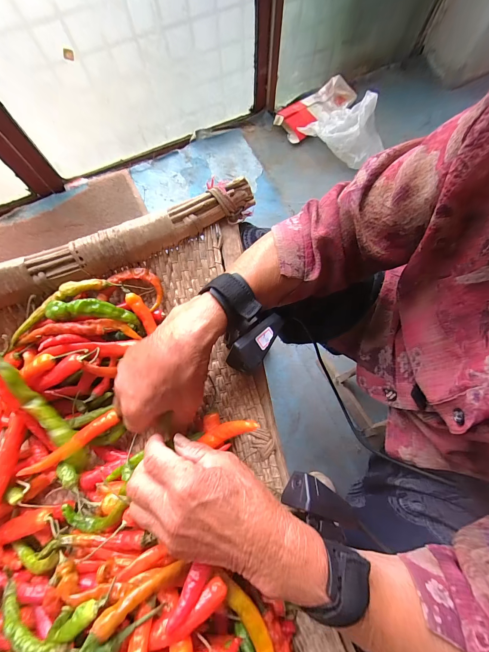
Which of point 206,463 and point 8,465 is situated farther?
point 8,465

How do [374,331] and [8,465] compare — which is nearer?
[8,465]

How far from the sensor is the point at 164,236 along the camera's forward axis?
0.312m

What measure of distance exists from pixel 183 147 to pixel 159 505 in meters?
1.201

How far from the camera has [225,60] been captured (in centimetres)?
85.2

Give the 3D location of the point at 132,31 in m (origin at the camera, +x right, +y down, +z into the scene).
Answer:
(-0.309, -0.807, 0.781)

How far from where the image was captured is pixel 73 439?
11.19 inches

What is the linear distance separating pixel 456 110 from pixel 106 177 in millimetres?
1292

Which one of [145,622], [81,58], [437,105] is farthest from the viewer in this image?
[437,105]

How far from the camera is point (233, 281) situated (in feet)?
0.823

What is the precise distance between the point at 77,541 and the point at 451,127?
45.0 centimetres

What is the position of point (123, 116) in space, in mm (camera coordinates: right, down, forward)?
(-411, -709, 962)

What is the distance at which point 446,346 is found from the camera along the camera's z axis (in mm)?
270

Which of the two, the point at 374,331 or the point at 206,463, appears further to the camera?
the point at 374,331

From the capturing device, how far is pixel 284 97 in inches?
40.28

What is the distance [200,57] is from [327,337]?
95.9 centimetres

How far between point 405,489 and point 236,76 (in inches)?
46.18

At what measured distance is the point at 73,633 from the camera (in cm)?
19.6

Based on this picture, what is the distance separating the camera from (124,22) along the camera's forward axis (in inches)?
29.80

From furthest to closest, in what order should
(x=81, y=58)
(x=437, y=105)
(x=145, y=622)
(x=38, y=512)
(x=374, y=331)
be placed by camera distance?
(x=437, y=105) → (x=81, y=58) → (x=374, y=331) → (x=38, y=512) → (x=145, y=622)

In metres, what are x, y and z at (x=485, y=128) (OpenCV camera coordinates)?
(0.145, -0.118, 0.169)

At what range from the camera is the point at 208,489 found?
20.1cm

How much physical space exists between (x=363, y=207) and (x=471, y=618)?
1.090 ft
